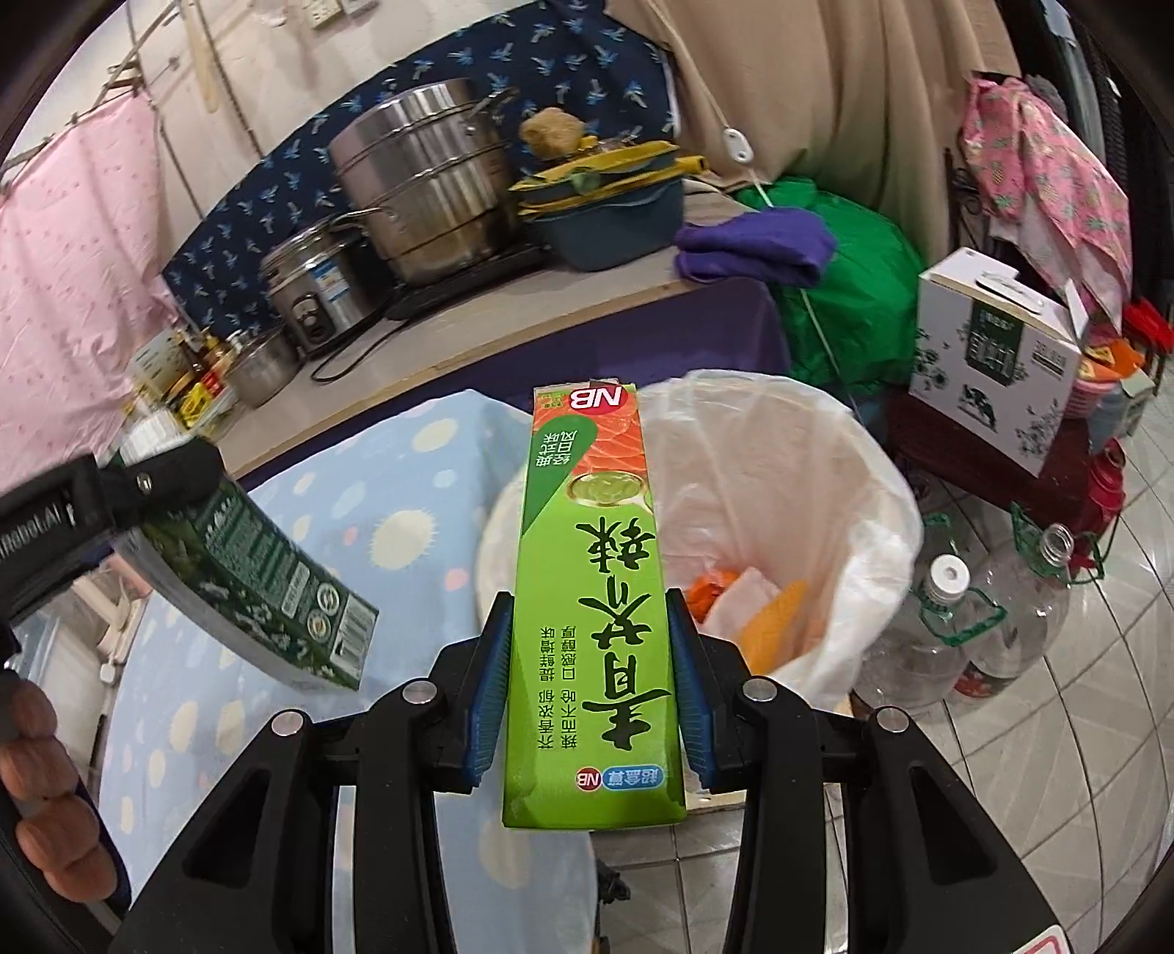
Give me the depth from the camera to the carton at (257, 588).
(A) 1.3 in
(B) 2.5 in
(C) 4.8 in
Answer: (C) 4.8 in
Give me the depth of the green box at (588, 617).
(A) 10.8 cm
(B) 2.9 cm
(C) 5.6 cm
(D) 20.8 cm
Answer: (A) 10.8 cm
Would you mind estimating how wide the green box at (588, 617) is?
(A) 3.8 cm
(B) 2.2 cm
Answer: (A) 3.8 cm
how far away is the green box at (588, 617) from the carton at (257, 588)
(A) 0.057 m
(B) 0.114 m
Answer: (B) 0.114 m
